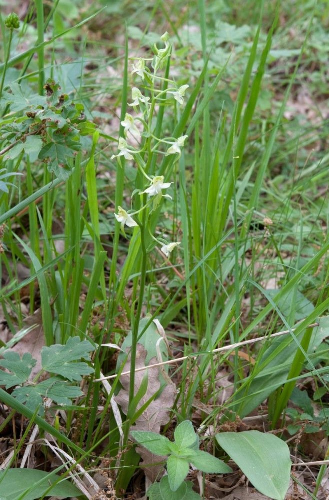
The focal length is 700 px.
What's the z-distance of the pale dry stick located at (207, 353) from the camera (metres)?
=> 0.551
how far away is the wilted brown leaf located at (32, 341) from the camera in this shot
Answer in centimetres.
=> 64.4
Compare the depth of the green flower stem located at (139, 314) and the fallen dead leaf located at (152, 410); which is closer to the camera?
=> green flower stem
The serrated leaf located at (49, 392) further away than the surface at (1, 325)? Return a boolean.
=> false
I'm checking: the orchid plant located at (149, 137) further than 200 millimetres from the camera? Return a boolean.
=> true
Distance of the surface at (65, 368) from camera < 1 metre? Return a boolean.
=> true
